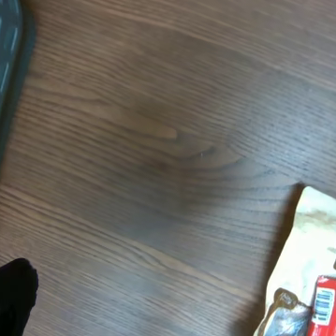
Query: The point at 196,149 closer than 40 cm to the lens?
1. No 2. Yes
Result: 2.
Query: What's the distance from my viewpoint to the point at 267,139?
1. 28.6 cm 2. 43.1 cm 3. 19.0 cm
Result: 1.
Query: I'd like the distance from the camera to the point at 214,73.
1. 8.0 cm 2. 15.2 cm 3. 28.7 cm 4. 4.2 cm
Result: 3.
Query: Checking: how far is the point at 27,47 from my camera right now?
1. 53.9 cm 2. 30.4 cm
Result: 2.
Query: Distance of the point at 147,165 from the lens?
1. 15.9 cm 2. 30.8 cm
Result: 2.
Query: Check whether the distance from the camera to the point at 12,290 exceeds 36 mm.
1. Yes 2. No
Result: 1.
